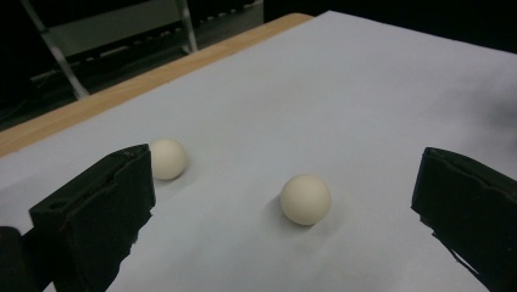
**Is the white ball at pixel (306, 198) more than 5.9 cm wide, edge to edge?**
no

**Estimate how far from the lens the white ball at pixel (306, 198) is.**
19.7 cm

